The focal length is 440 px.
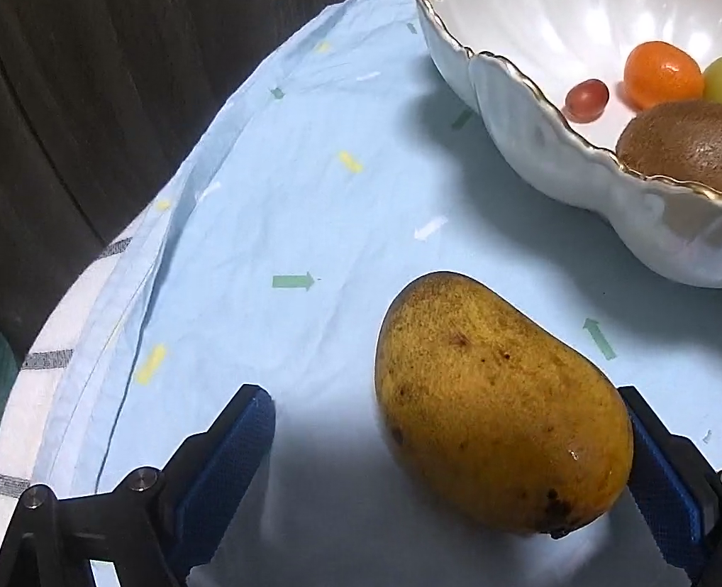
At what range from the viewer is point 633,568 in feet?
0.271

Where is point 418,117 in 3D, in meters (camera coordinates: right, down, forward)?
(0.025, -0.082, 0.191)

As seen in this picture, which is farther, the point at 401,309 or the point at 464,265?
the point at 464,265

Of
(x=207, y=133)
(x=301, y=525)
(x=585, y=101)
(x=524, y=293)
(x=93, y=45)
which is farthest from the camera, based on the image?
(x=93, y=45)

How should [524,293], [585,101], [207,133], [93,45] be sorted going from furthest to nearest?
[93,45] → [207,133] → [585,101] → [524,293]

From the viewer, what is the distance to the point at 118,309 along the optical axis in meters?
0.144

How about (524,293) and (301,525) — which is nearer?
(301,525)

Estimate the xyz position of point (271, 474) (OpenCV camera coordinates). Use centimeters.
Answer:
(-2.6, 4.9, 11.1)

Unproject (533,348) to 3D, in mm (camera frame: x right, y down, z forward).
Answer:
(38, 13, 92)

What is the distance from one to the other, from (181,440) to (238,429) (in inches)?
1.39

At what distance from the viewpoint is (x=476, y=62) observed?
100 mm

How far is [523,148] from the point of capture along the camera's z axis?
11.0 cm

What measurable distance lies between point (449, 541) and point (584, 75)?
239 mm

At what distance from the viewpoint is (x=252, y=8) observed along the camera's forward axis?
0.350m

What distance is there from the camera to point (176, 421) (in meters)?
0.121

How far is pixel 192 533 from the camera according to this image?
7.0 cm

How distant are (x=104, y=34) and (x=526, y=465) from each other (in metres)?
0.461

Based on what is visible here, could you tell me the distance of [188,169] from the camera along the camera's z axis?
7.09 inches

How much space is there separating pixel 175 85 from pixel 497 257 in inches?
15.59

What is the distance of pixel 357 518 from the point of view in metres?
0.102

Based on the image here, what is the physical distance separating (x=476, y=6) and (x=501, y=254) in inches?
5.25

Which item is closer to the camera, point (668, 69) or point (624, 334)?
point (624, 334)

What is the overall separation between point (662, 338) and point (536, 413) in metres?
0.074
